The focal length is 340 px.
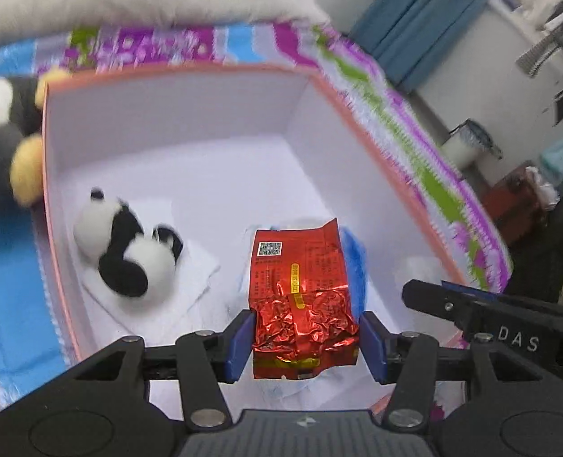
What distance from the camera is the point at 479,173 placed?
192.7 cm

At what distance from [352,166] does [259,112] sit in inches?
5.20

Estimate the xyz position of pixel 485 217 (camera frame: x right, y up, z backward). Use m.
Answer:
(0.415, 0.027, -0.596)

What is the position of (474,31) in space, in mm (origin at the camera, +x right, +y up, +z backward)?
(1190, 1279, -1596)

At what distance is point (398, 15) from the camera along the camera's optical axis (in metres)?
1.817

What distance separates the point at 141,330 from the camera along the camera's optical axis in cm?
25.8

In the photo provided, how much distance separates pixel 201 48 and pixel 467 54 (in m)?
1.986

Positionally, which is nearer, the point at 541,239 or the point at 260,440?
the point at 260,440

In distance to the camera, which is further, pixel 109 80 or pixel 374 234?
pixel 374 234

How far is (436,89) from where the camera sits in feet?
6.529

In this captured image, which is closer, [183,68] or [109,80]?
[109,80]

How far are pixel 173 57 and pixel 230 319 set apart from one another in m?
0.392

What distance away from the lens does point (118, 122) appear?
300mm

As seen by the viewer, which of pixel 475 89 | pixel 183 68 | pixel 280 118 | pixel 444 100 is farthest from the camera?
pixel 444 100

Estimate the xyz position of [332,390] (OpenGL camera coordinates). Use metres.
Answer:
(0.047, -0.157, -0.296)

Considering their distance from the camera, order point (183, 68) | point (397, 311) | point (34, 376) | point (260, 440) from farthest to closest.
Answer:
point (397, 311), point (183, 68), point (34, 376), point (260, 440)

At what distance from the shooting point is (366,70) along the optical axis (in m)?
0.694

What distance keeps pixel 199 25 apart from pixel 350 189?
40.7cm

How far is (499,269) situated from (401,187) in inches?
15.22

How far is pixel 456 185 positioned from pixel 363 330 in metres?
0.581

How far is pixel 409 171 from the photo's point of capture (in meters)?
0.543

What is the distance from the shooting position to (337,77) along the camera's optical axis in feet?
2.023

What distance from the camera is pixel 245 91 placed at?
0.353 meters
